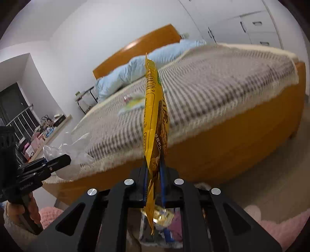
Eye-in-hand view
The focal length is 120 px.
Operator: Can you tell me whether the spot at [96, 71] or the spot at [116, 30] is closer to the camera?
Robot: spot at [116, 30]
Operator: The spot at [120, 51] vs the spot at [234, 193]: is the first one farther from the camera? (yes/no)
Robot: Yes
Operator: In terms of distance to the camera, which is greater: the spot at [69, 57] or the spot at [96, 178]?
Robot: spot at [69, 57]
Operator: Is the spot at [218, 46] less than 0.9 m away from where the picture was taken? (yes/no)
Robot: Yes
